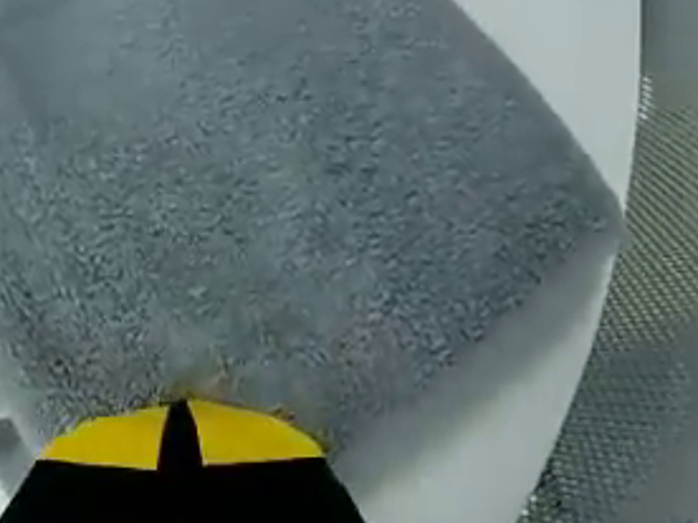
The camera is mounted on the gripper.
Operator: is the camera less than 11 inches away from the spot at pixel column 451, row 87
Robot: Yes
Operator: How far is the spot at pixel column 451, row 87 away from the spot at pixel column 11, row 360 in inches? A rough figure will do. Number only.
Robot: 6
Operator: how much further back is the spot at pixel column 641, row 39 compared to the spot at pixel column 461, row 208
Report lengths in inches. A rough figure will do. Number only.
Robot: 3
